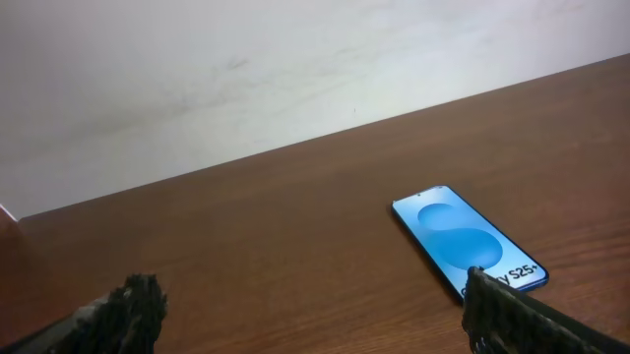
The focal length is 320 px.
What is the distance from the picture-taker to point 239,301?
324 millimetres

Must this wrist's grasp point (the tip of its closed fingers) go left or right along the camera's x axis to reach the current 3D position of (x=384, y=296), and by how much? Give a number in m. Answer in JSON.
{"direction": "right", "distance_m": 0.063}

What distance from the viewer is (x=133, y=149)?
0.599 meters

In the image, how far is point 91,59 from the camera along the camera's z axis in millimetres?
519

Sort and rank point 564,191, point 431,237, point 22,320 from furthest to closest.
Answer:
point 22,320 → point 564,191 → point 431,237

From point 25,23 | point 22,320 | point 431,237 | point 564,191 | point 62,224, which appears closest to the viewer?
point 431,237

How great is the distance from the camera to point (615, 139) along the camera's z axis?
0.406 meters

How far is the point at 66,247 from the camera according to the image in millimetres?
499

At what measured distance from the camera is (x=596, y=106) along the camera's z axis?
48.6cm

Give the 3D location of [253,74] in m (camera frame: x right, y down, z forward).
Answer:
(-0.109, -0.182, 0.560)

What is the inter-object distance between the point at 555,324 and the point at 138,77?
624 millimetres

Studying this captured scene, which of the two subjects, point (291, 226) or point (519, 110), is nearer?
point (291, 226)

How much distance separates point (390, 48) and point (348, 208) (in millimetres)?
326

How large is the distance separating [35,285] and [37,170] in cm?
27.2

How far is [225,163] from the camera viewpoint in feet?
2.066

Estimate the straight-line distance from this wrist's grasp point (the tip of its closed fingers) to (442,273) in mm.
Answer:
230

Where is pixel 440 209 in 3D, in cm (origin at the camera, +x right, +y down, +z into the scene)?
(13.9, 3.6, 35.5)

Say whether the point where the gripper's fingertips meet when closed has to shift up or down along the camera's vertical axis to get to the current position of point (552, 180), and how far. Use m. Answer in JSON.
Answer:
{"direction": "up", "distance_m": 0.031}

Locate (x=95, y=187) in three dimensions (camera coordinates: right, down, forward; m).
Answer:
(-0.434, 0.019, 0.626)

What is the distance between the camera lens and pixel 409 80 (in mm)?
601

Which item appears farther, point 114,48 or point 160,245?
point 114,48

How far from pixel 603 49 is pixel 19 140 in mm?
1111

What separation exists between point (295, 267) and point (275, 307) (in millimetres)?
50

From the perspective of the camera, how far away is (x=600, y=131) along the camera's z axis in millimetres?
428

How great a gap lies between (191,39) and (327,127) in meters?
0.281

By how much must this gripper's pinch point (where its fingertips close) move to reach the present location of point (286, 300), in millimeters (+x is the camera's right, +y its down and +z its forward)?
(-27, 86, 216)

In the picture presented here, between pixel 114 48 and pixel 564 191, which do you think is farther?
pixel 114 48
